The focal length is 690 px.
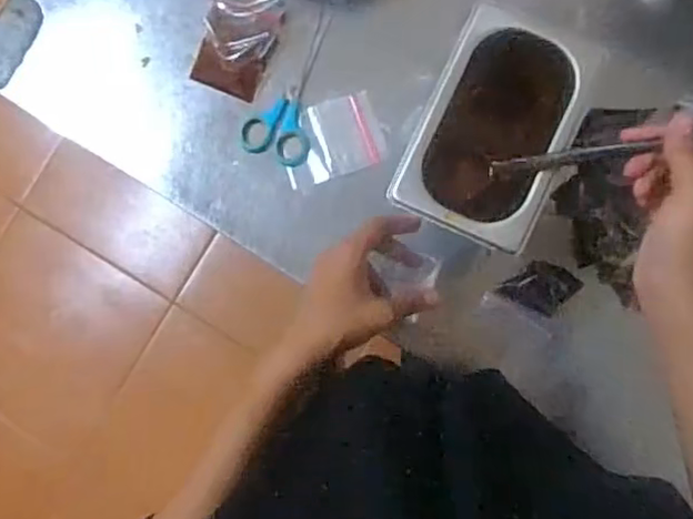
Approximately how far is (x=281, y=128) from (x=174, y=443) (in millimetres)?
1102

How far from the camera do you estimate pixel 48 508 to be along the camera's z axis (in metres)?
1.617

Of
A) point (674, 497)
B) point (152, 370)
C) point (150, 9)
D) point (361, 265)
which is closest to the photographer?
point (674, 497)

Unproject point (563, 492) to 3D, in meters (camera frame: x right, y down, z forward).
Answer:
(0.151, 0.163, 0.480)

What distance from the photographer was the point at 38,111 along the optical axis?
69.9 cm

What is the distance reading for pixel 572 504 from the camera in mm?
477

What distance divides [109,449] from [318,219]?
3.796 ft

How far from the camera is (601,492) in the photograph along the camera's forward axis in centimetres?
47.3

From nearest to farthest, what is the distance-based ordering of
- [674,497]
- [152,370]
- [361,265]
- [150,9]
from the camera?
[674,497], [361,265], [150,9], [152,370]

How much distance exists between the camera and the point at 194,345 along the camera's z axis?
1541 millimetres

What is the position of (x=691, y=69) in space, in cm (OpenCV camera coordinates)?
(35.5, -19.6, 71.0)

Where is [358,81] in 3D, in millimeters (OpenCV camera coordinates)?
(12, -182, 705)

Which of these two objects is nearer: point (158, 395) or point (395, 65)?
point (395, 65)

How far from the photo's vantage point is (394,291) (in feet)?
1.788

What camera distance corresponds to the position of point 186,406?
1.566 meters

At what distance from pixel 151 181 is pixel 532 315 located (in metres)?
0.393

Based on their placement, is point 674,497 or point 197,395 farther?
point 197,395

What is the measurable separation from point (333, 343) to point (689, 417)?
9.53 inches

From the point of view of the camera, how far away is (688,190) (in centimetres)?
45.7

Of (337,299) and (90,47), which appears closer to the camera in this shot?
(337,299)

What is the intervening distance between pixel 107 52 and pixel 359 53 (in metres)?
0.252

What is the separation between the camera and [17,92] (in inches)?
27.45

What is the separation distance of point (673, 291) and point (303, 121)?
0.371 m
